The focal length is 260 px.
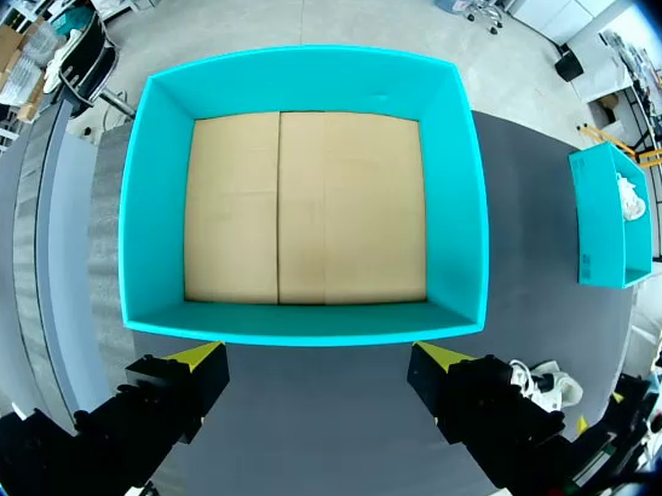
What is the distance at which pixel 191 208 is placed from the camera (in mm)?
331

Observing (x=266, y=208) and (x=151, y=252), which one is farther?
(x=266, y=208)

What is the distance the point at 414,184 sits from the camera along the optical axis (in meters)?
0.350

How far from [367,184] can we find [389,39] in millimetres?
1469

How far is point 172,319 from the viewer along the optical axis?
0.751ft

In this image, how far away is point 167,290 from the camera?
11.09 inches

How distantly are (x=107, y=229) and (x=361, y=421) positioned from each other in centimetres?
55.9

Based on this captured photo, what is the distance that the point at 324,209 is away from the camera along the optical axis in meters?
0.342

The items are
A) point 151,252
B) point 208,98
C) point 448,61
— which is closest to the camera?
point 151,252

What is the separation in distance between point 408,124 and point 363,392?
0.418 meters

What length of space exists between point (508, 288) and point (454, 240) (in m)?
0.204

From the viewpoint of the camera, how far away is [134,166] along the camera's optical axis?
20.8 centimetres

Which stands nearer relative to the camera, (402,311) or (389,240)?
(402,311)

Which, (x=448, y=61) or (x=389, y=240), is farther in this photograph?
(x=448, y=61)

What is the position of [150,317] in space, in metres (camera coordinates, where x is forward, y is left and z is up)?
(0.224, 0.198, -0.077)

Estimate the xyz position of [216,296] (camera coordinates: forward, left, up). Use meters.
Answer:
(0.330, 0.161, -0.069)

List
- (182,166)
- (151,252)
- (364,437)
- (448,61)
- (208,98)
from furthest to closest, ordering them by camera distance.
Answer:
(448,61), (364,437), (182,166), (208,98), (151,252)

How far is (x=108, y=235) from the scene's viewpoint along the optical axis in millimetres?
334

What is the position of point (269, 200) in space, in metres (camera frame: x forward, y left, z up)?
(0.336, 0.083, 0.065)

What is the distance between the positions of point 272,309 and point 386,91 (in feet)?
1.046

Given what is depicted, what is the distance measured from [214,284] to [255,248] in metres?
0.080

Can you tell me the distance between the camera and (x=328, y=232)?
13.45 inches

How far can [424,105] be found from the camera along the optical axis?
1.006ft
